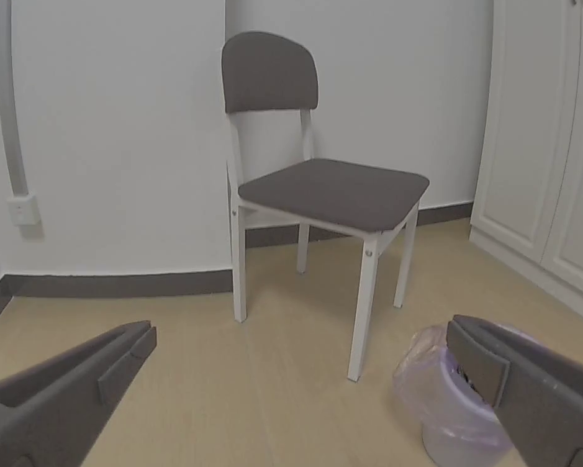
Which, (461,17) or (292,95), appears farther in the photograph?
(461,17)

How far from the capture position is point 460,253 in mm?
1290

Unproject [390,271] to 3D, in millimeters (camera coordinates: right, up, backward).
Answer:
(368, -150, -1194)

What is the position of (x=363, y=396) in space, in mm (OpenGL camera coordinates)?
(164, -384, -722)

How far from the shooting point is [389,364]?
80.8 cm

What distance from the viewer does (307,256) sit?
4.218 feet

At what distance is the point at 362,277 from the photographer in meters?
0.639

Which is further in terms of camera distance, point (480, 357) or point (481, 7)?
point (481, 7)

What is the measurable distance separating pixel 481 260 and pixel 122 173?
1351 mm

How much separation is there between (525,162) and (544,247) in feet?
1.046

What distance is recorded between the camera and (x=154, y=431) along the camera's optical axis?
61.6 centimetres

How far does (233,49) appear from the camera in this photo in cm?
63.7

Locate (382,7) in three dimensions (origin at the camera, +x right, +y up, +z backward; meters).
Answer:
(0.362, 0.866, -1.024)

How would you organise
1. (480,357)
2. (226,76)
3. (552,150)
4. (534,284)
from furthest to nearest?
(534,284), (552,150), (226,76), (480,357)

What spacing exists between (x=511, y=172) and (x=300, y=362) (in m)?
1.022

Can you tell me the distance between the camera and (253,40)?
0.670 meters

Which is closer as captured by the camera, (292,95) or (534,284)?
(292,95)

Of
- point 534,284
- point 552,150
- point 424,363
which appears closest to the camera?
point 424,363

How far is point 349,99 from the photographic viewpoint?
1166 mm

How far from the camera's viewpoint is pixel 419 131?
51.50 inches

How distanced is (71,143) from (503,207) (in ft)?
5.021

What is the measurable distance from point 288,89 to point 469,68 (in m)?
1.005

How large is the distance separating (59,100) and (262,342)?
0.865 meters
